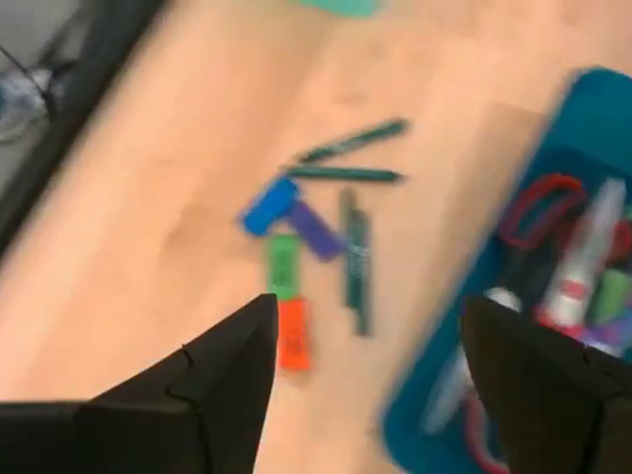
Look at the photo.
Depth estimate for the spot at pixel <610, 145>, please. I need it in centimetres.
27.8 cm.

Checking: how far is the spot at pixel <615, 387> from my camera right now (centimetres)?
5.9 cm.

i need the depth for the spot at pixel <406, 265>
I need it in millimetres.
290 mm.

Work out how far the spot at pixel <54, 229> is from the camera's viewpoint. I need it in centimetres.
33.4 cm.

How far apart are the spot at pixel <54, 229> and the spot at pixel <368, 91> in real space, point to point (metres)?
0.266 m.

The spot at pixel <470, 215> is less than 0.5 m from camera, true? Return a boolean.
True

